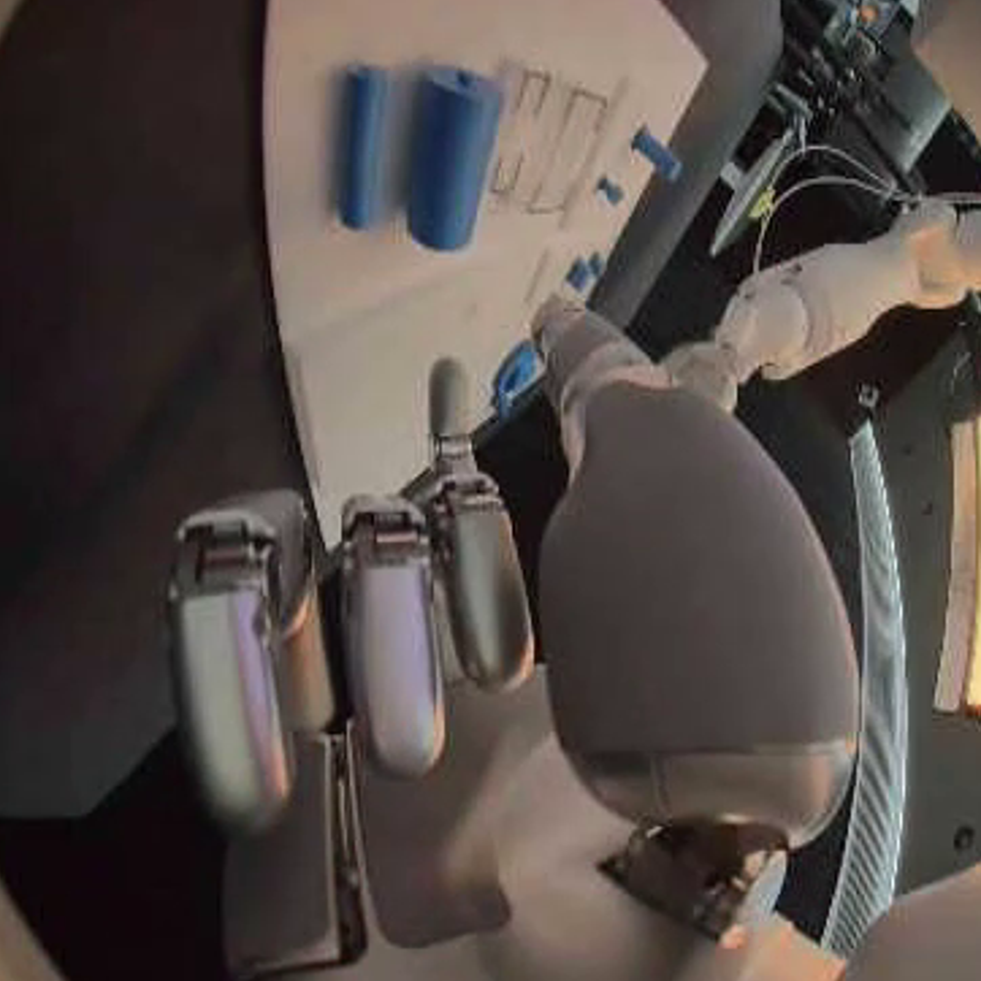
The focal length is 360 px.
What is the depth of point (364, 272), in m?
0.157
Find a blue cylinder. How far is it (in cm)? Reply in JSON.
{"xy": [459, 109], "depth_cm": 10.7}
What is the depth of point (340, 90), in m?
0.091
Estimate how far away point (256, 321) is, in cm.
12.5
